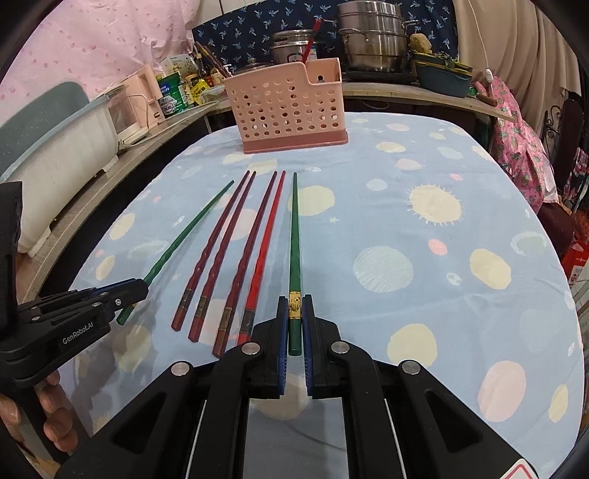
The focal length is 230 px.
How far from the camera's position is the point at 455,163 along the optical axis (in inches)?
10.15

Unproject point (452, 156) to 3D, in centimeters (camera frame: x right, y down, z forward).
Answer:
(24.2, -14.1, 27.2)

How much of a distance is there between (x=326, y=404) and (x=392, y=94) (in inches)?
28.77

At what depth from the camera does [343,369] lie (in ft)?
0.22

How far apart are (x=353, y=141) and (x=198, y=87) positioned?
3.136 ft

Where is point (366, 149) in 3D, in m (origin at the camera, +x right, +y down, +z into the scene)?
(0.107, -0.147, 0.311)

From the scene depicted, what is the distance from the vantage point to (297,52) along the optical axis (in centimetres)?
67.9

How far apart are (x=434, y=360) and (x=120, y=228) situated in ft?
1.46

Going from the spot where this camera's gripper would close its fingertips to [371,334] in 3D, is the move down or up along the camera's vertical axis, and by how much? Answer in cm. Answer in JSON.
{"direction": "down", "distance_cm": 2.1}

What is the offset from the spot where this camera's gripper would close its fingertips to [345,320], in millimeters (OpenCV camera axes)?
(33, 14, 20)

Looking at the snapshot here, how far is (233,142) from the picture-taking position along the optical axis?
43.5cm

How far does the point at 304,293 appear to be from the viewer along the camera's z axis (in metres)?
0.17

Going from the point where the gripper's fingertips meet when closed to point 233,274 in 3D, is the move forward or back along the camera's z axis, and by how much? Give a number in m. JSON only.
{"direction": "forward", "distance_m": 0.065}

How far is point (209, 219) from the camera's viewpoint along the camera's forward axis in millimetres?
258

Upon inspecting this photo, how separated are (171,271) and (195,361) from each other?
0.11 metres

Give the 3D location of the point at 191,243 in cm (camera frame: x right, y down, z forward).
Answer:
(-11.6, -0.5, 23.5)

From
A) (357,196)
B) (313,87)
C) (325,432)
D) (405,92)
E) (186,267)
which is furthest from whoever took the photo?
(405,92)

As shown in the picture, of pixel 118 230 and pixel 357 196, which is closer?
pixel 357 196

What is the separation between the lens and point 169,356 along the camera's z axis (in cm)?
14.8

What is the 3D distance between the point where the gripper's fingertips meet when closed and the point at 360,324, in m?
0.05

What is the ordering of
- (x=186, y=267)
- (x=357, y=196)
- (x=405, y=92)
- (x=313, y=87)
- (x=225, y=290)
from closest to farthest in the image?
(x=225, y=290) → (x=186, y=267) → (x=357, y=196) → (x=313, y=87) → (x=405, y=92)

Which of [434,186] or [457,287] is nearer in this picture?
[457,287]

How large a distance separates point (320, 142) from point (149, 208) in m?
0.30

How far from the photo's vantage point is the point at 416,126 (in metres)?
0.37

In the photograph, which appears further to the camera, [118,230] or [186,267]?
[118,230]

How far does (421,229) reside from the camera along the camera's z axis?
0.622 feet

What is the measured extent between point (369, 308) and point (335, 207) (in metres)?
0.12
